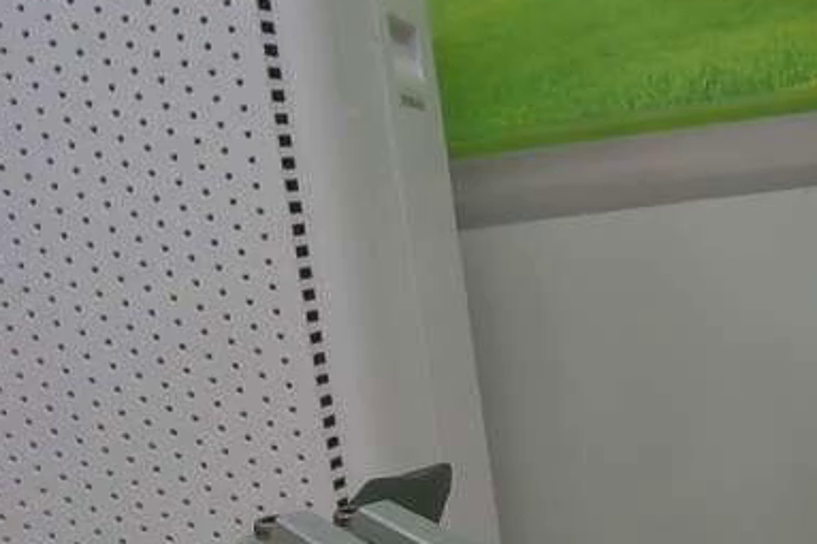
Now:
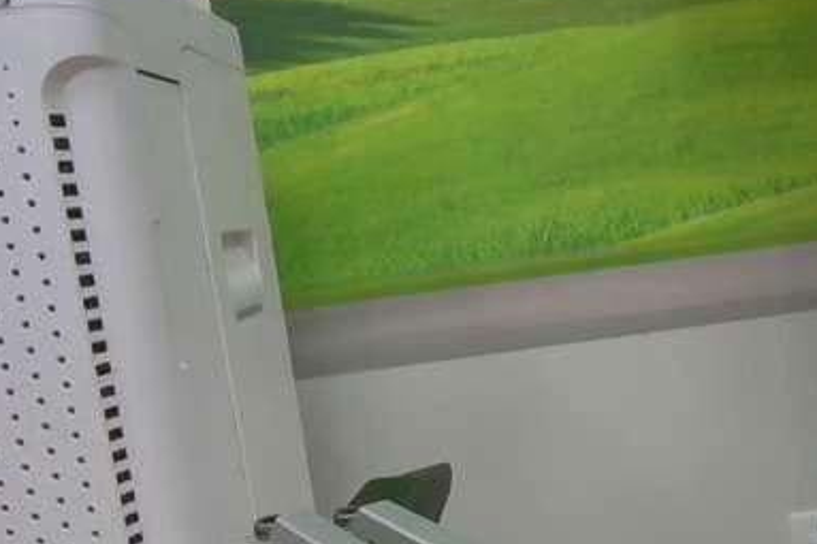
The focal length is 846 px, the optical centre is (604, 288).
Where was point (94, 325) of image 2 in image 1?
[270, 53]
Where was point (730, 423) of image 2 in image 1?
out of view
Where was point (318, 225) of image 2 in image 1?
[475, 73]
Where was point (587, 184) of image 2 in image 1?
[749, 27]
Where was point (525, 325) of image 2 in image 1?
[681, 177]
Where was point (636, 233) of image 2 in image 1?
[801, 79]
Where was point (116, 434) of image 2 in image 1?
[288, 165]
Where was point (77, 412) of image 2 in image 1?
[253, 137]
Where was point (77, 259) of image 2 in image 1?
out of view
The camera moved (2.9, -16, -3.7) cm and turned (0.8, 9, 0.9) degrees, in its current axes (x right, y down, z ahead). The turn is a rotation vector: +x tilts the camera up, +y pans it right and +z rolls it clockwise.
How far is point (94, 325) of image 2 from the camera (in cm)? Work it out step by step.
Same point in image 1: (270, 53)
Lens distortion: small
With the camera's turn undone = (270, 53) rotated by (-0.8, -9, -0.9) degrees = (103, 54)
Disparity in y = 54 − 325 = -271 px
Pixels from centre = 54 − 288 = -234 px
Depth = (focal length × move down − pixels from centre × move ahead) / disparity = (846 × (-16) − (-234) × (-3.7)) / (-271) = (-13536 − 865.8) / (-271) = -14401.8 / (-271) = 53.1 cm
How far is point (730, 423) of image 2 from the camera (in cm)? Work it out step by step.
Same point in image 1: out of view, so can't triangulate
Depth by eye ≈ 105.2 cm
